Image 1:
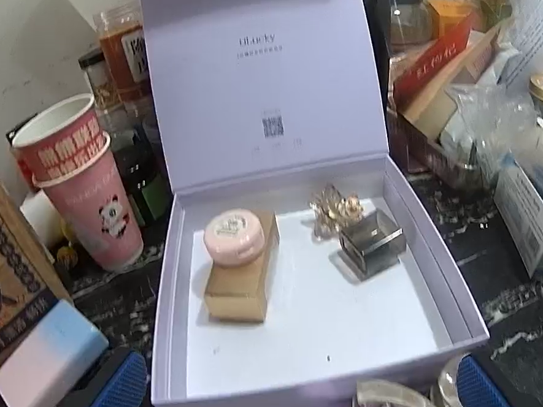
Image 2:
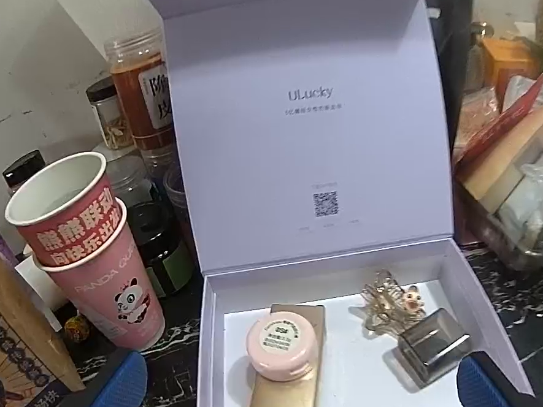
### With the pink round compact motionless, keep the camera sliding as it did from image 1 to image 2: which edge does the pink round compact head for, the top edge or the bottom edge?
the bottom edge

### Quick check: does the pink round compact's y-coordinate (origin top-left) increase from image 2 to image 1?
no

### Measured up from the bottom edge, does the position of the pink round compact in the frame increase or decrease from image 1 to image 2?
decrease

